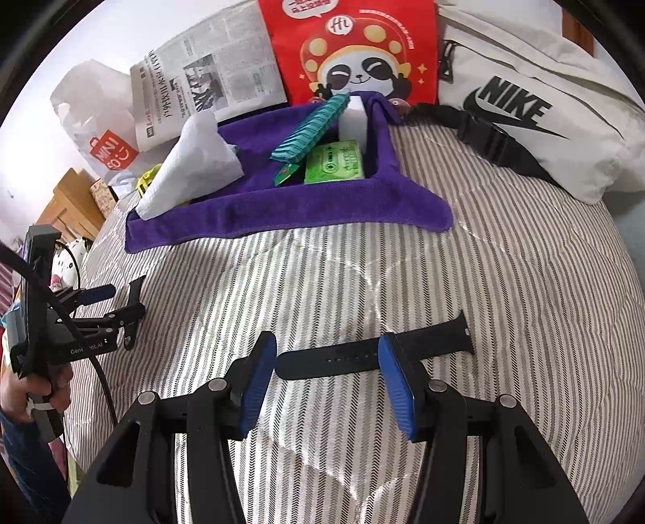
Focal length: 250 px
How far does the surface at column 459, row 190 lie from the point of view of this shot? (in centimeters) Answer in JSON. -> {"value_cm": 21.3}
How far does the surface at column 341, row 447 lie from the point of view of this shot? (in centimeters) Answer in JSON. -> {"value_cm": 12.4}
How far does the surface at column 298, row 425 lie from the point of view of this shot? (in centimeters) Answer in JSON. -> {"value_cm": 13.6}
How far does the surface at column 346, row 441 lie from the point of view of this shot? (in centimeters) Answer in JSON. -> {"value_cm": 12.6}
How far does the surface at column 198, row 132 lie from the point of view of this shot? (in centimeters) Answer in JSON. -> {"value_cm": 21.3}
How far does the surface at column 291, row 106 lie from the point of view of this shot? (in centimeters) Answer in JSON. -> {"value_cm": 32.1}
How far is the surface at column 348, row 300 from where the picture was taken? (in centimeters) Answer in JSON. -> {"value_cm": 17.8}
